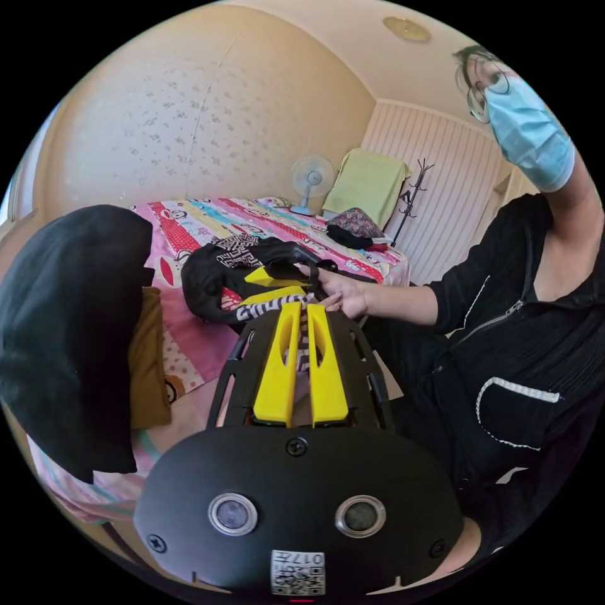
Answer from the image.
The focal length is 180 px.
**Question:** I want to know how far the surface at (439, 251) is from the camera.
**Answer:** 219.4 centimeters.

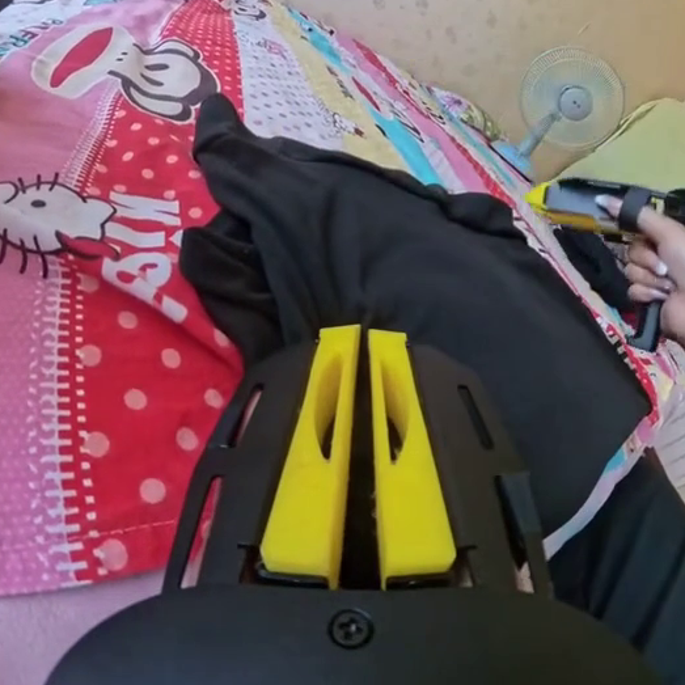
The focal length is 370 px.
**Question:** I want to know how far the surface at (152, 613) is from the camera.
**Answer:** 4.6 centimeters.

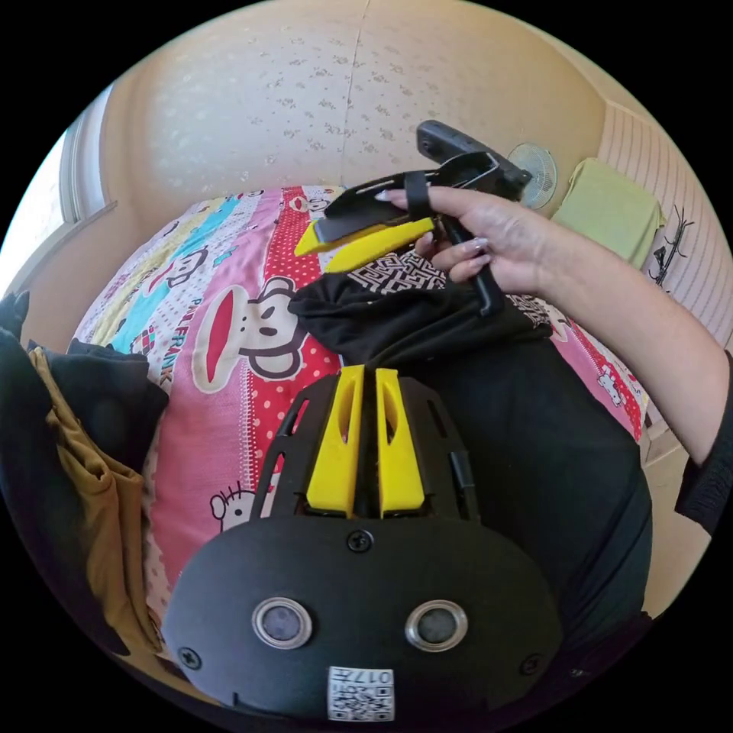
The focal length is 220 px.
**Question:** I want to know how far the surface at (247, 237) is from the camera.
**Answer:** 44.5 centimeters.

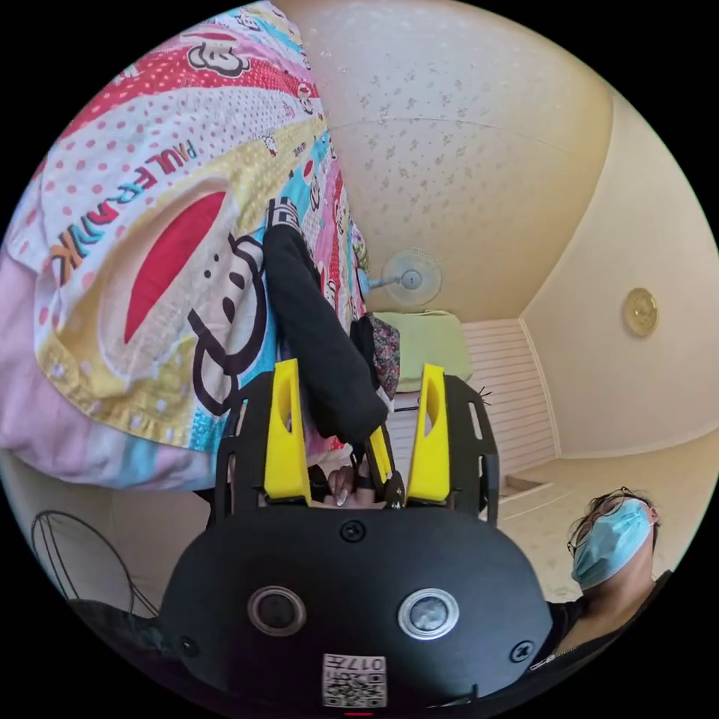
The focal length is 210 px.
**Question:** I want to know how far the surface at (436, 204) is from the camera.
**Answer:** 131.0 centimeters.

